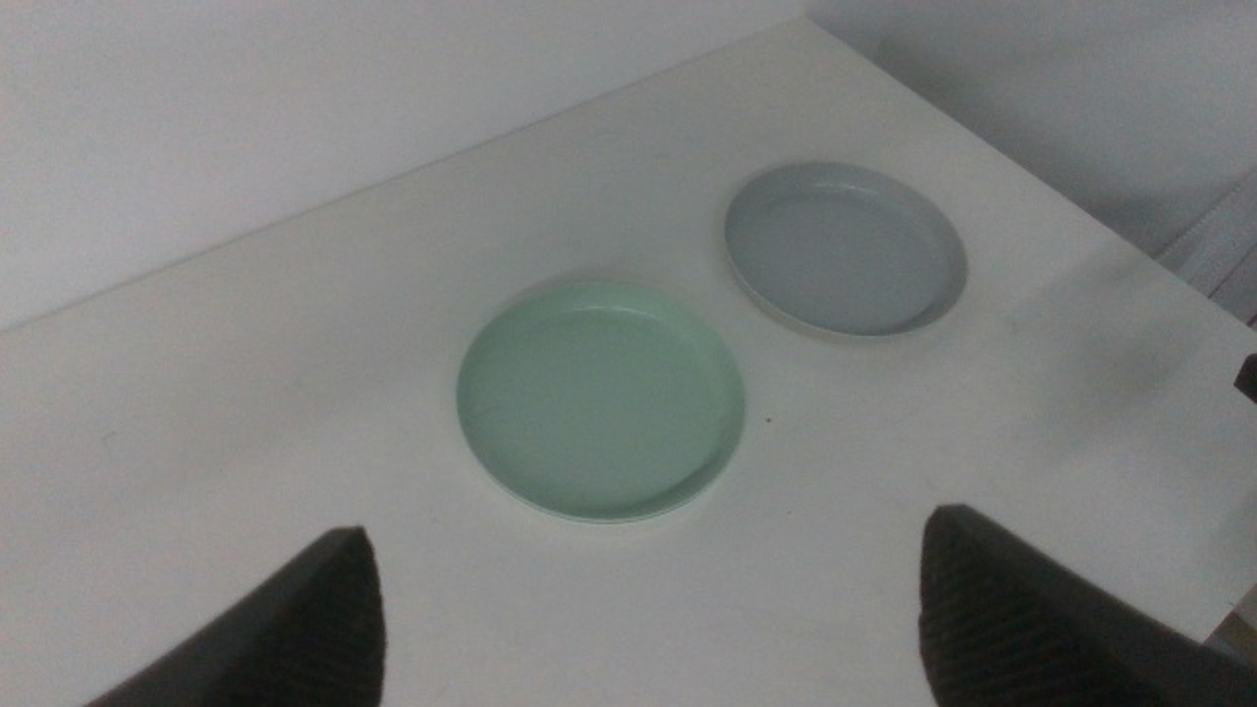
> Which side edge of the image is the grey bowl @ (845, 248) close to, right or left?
right
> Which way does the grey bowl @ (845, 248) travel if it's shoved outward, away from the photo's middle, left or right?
right
